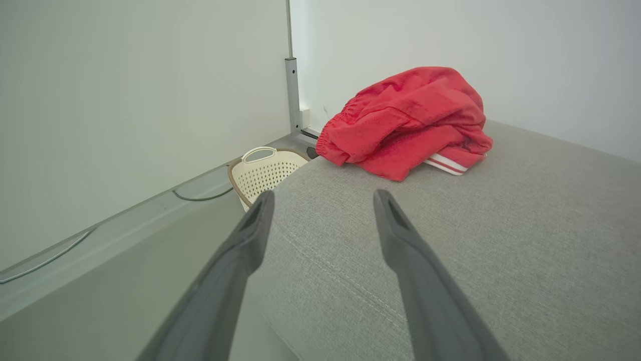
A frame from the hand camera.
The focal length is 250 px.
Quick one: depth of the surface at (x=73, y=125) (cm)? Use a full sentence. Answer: The depth of the surface at (x=73, y=125) is 49.7 cm.
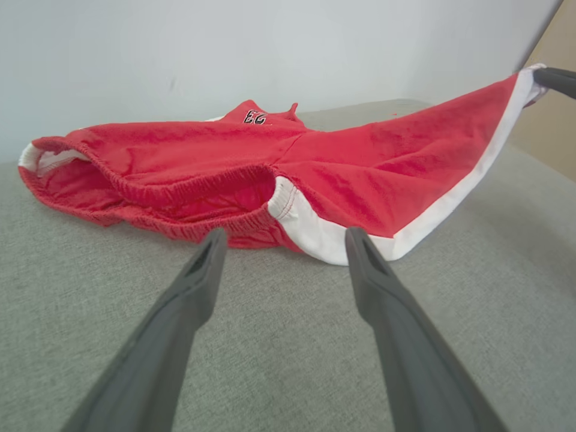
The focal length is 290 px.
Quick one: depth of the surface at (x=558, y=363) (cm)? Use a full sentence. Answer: The depth of the surface at (x=558, y=363) is 19.0 cm.
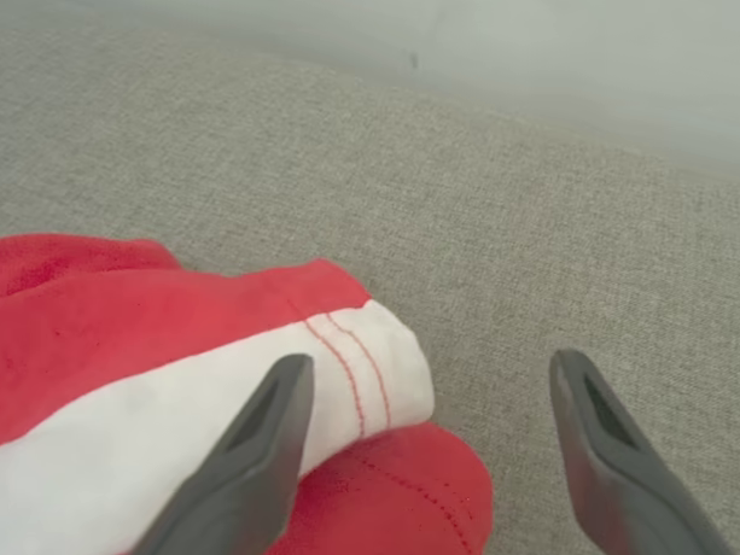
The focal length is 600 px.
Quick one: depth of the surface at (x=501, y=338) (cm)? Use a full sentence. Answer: The depth of the surface at (x=501, y=338) is 17.8 cm.
